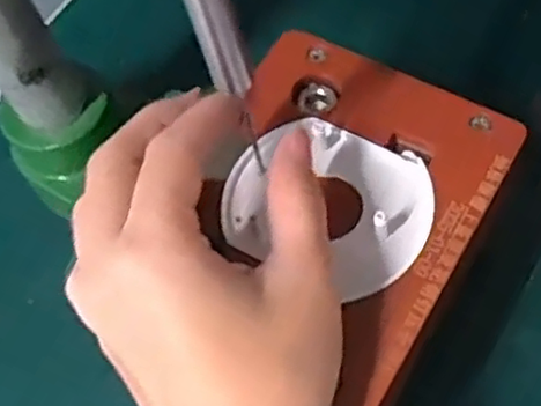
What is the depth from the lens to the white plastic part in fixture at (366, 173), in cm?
25.0
